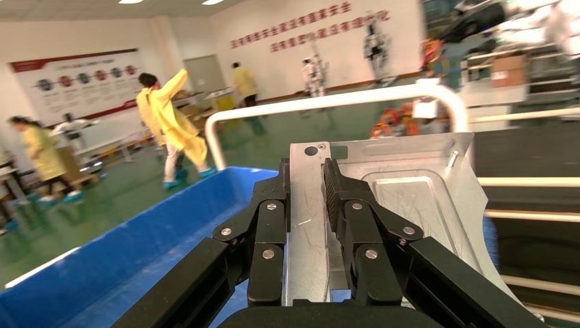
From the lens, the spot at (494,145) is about 126.2 centimeters away.
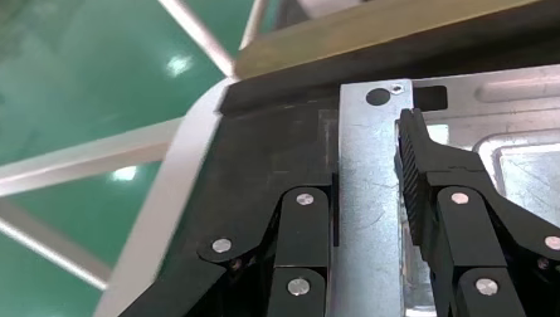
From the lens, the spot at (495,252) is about 10.0 centimeters away.
